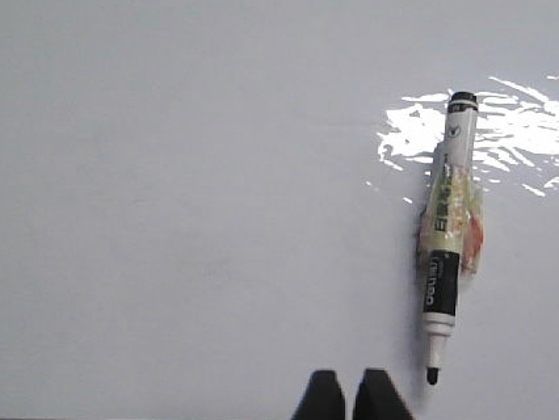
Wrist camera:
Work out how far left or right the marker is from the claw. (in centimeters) 4.5 cm right
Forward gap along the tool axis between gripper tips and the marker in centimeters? ~16.8 cm
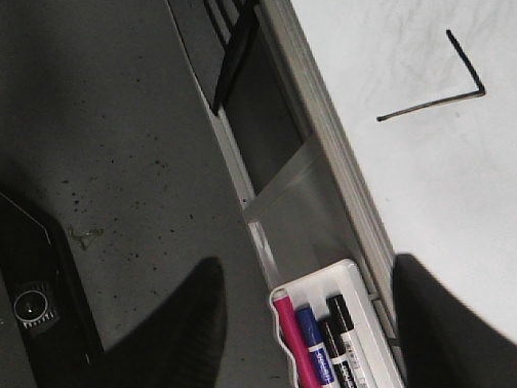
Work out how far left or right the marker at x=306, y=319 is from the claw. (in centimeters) 0.4 cm left
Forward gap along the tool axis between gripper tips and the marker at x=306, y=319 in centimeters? ~25.9 cm
